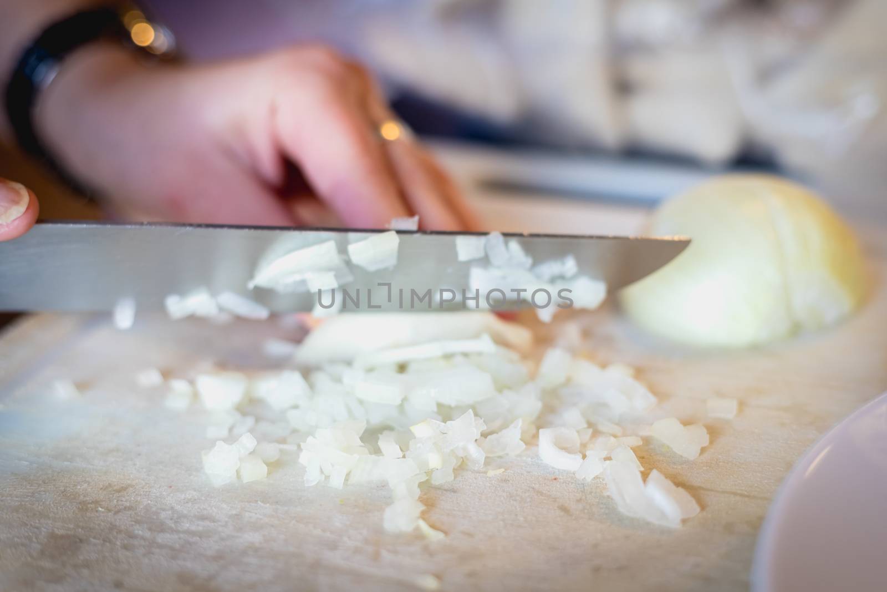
the diced onion pile @ (429, 388) z distance from camera:
22.4 cm
the chopped onion piece @ (403, 333) camera range:
24.3 cm
range the diced onion pile @ (429, 388) to the chopped onion piece @ (403, 333):
2.5 cm
the point at (678, 282) camera range:
25.8 cm
spatial distance the point at (311, 113) to the point at (678, 282):
13.1 cm
